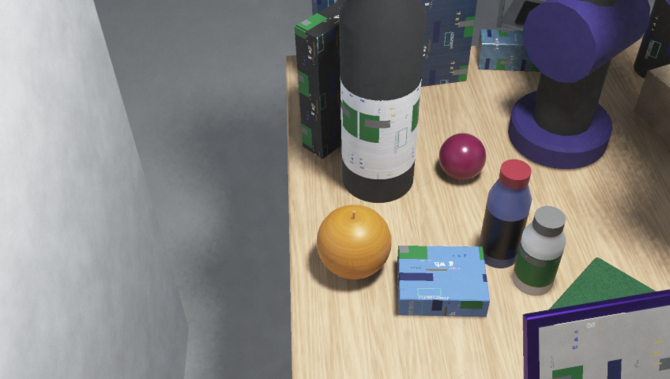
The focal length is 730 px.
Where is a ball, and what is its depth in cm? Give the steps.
Position in the image: (462, 156)
Opposite edges: (445, 173), (478, 140)
Size in pixels = √((478 - 445)² + (173 - 140)²) = 47 px
Physical size ≈ 5.5 cm
Distance = focal length · physical size / size in pixels = 730 · 5.5 / 47 = 85.4 cm
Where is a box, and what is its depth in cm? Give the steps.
Position in the image: (442, 281)
Opposite edges: (398, 281), (487, 281)
Size in pixels = 487 - 398 = 89 px
Physical size ≈ 9.1 cm
Distance = focal length · physical size / size in pixels = 730 · 9.1 / 89 = 74.6 cm
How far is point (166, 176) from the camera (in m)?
1.924
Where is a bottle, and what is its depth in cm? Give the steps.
Position in the image: (540, 252)
Opposite edges: (520, 245), (561, 255)
Size in pixels = √((561 - 520)² + (255 - 245)²) = 42 px
Physical size ≈ 4.0 cm
Distance = focal length · physical size / size in pixels = 730 · 4.0 / 42 = 69.5 cm
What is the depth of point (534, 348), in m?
0.532
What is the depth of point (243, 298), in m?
1.640
